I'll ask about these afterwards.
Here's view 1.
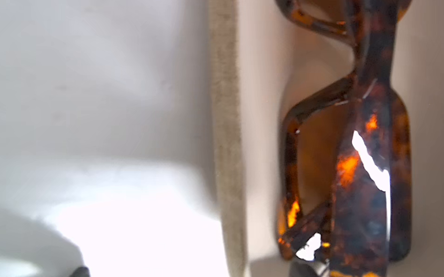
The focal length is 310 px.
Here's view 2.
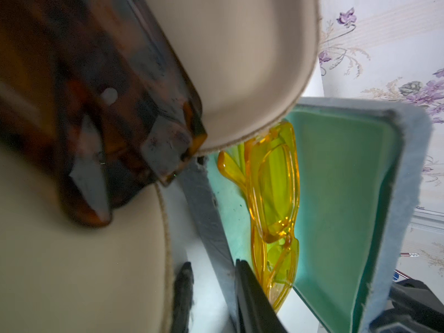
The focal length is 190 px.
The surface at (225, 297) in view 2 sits 5.0 inches from the camera.
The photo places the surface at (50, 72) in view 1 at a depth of 2.9 inches.
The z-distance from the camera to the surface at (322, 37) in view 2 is 9.9 inches.
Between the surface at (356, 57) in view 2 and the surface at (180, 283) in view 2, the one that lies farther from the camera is the surface at (356, 57) in view 2.
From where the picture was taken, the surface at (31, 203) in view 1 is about 3.2 inches away.
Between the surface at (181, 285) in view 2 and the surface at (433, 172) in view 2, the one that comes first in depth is the surface at (181, 285) in view 2.
